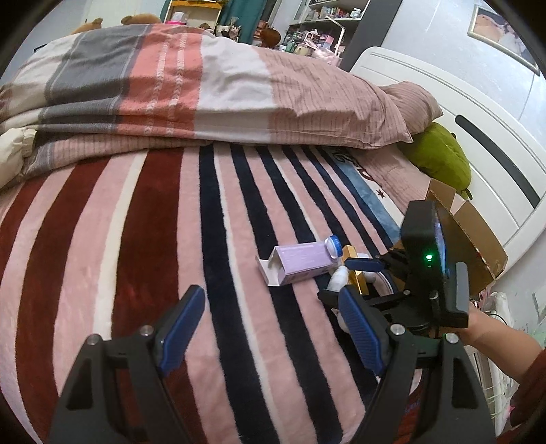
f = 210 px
Q1. camera to the surface at [241, 378] distance pls
A1. 16 centimeters

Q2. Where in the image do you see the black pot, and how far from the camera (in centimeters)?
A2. The camera can't see the black pot from here.

Q3. Find the distance between the lilac carton and the camera.
A3. 25 centimeters

Q4. What is the depth value of the surface at [243, 224]?
A4. 29 centimeters

Q5. The folded quilt at [171, 85] and the surface at [246, 200]: distance?
A5. 28 centimeters

